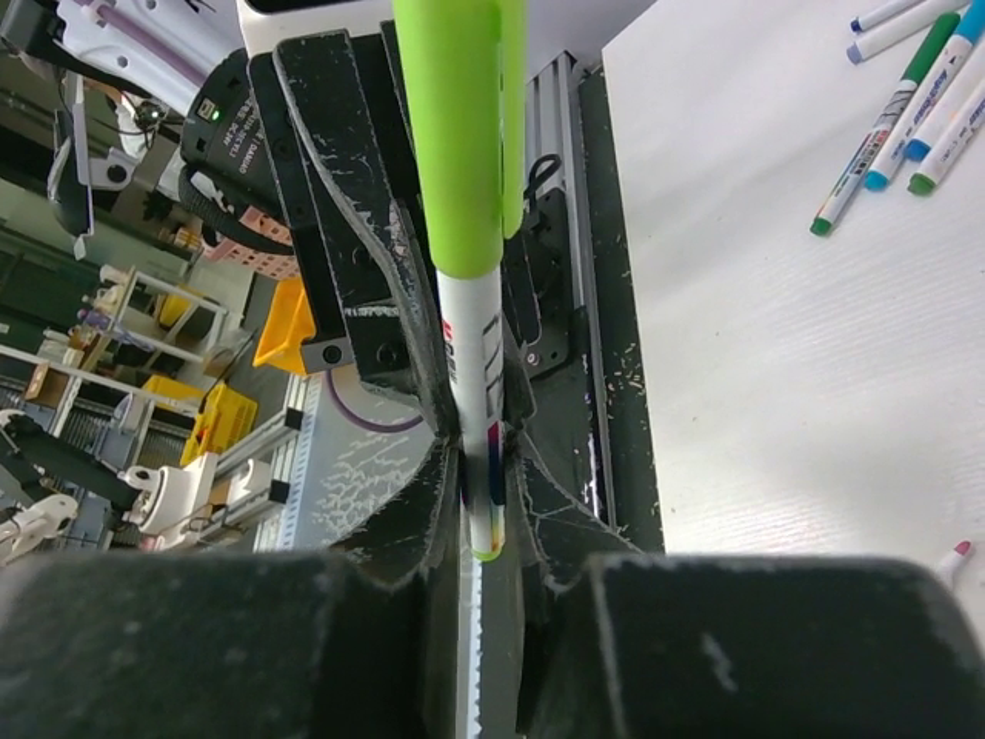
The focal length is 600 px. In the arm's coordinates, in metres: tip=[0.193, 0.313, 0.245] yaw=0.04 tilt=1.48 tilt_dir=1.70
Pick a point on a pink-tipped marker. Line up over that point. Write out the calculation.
Pink-tipped marker: at (959, 555)
Where the gripper would land: (834, 584)
Error right in the picture ≈ 0.054 m
Error up in the picture ≈ 0.004 m
Picture right, in the arm's axes = (cos(yaw), sin(yaw)) = (cos(0.04), sin(0.04)) = (0.999, 0.040)
Picture up, in the arm's axes = (-sin(yaw), cos(yaw)) = (-0.040, 0.999)
Move = error right · picture right + error up · picture up = 0.054 · (0.999, 0.040) + 0.004 · (-0.040, 0.999) = (0.054, 0.006) m
New position = tip + move = (0.193, 0.313) + (0.054, 0.006) = (0.247, 0.319) m
Distance to move = √(0.054² + 0.006²) = 0.054 m
Lined up to begin with (within 0.02 m)? 0.054 ≥ 0.02, so no
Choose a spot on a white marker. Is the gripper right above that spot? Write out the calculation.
White marker: at (859, 50)
Where the gripper would land: (834, 584)
Error right in the picture ≈ 0.111 m
Error up in the picture ≈ 0.310 m
Picture right, in the arm's axes = (cos(yaw), sin(yaw)) = (cos(0.04), sin(0.04)) = (0.999, 0.040)
Picture up, in the arm's axes = (-sin(yaw), cos(yaw)) = (-0.040, 0.999)
Move = error right · picture right + error up · picture up = 0.111 · (0.999, 0.040) + 0.310 · (-0.040, 0.999) = (0.098, 0.314) m
New position = tip + move = (0.193, 0.313) + (0.098, 0.314) = (0.291, 0.627) m
Distance to move = √(0.098² + 0.314²) = 0.329 m
Lined up (within 0.02 m)? 0.329 ≥ 0.02, so no
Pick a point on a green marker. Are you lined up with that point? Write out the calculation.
Green marker: at (942, 30)
Where the gripper would land: (834, 584)
Error right in the picture ≈ 0.147 m
Error up in the picture ≈ 0.283 m
Picture right, in the arm's axes = (cos(yaw), sin(yaw)) = (cos(0.04), sin(0.04)) = (0.999, 0.040)
Picture up, in the arm's axes = (-sin(yaw), cos(yaw)) = (-0.040, 0.999)
Move = error right · picture right + error up · picture up = 0.147 · (0.999, 0.040) + 0.283 · (-0.040, 0.999) = (0.136, 0.289) m
New position = tip + move = (0.193, 0.313) + (0.136, 0.289) = (0.329, 0.602) m
Distance to move = √(0.136² + 0.289²) = 0.319 m
Lined up (within 0.02 m)? 0.319 ≥ 0.02, so no
